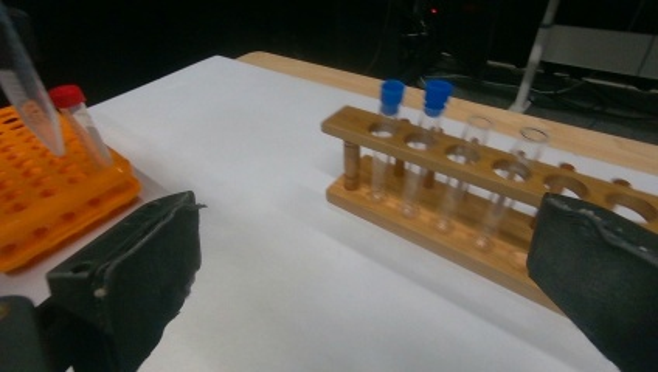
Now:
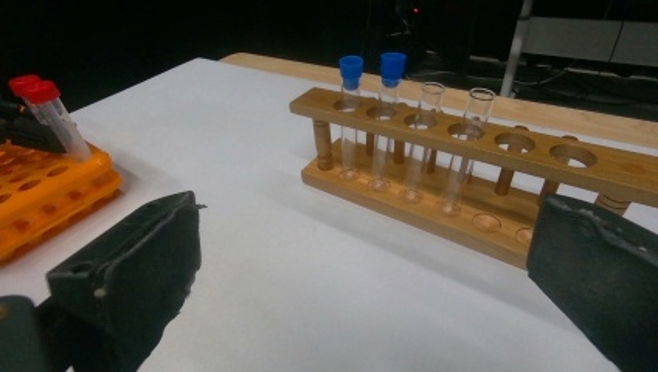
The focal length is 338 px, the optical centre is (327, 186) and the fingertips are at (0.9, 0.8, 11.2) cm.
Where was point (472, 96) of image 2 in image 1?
[523, 134]
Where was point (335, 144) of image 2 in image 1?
[363, 162]
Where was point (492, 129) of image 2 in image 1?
[540, 169]
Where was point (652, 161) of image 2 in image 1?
out of view
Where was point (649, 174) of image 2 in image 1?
out of view
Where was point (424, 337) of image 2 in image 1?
out of view
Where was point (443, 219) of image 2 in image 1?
[476, 253]
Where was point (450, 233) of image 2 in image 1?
[484, 269]
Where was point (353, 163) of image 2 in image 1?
[382, 185]
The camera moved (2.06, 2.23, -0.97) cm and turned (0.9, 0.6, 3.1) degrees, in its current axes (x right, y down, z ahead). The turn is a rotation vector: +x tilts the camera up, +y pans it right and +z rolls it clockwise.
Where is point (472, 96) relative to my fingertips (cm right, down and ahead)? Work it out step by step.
In image 1: (523, 134)
Lens distortion: small
Corrected for the turn = (523, 134) rotated by (-0.9, -0.6, -3.1) degrees = (515, 129)
Disparity in x = 515 - 472 = 43 px
Pixels from centre = 515 - 327 = 188 px
Depth = (focal length * move right - pixels from centre * move ahead) / disparity = (338 * 2.06 - 188 * (-0.97)) / 43 = (696.28 - (-182.36)) / 43 = 878.64 / 43 = 20.4 cm
Right of the camera = (x - centre x) * depth / focal length = (472 - 327) * 20.4 / 338 = 8.8 cm
Down from the camera = (y - centre y) * depth / focal length = (96 - 186) * 20.4 / 338 = -5.4 cm
From the fingertips = (right, down, depth) - fingertips = (8.8, -5.4, 20.4) - (0.9, 0.8, 11.2) = (7.9, -6.2, 9.2) cm
If I closed now, would that point be between the fingertips? no
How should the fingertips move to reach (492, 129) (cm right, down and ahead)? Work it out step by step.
In image 1: (540, 169)
Lens distortion: small
Corrected for the turn = (540, 169) rotated by (-0.9, -0.6, -3.1) degrees = (534, 163)
Disparity in x = 534 - 492 = 42 px
Pixels from centre = 534 - 327 = 207 px
Depth = (focal length * move right - pixels from centre * move ahead) / disparity = (338 * 2.06 - 207 * (-0.97)) / 42 = (696.28 - (-200.79)) / 42 = 897.07 / 42 = 21.4 cm
Right of the camera = (x - centre x) * depth / focal length = (492 - 327) * 21.4 / 338 = 10.4 cm
Down from the camera = (y - centre y) * depth / focal length = (129 - 186) * 21.4 / 338 = -3.6 cm
From the fingertips = (right, down, depth) - fingertips = (10.4, -3.6, 21.4) - (0.9, 0.8, 11.2) = (9.5, -4.4, 10.2) cm
If I closed now, would that point be between the fingertips? no
